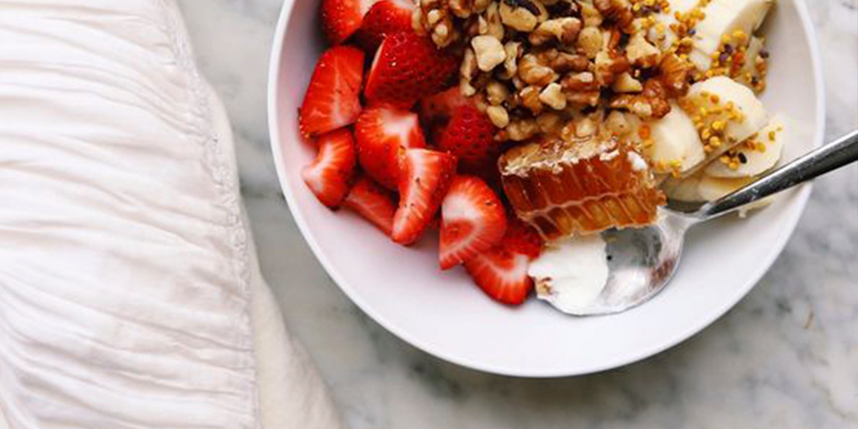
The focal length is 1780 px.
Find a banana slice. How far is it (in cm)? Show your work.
Location: (724, 113)
Edges: (689, 89), (753, 133)
Apparent size = √((753 - 689)² + (133 - 89)²) = 78 px
Real size ≈ 2.3 cm
Depth = focal length × real size / apparent size = 1780 × 2.3 / 78 = 52.5 cm
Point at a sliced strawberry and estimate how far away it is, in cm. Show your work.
Location: (420, 191)
Edges: (401, 244), (435, 151)
Apparent size = √((435 - 401)² + (244 - 151)²) = 99 px
Real size ≈ 2.9 cm
Depth = focal length × real size / apparent size = 1780 × 2.9 / 99 = 52.1 cm
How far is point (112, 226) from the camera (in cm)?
47.1
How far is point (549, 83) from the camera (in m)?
0.506
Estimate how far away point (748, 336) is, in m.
0.566
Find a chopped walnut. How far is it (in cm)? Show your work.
Location: (645, 100)
Edges: (608, 104), (667, 98)
Apparent size = √((667 - 608)² + (104 - 98)²) = 59 px
Real size ≈ 1.7 cm
Depth = focal length × real size / apparent size = 1780 × 1.7 / 59 = 51.3 cm
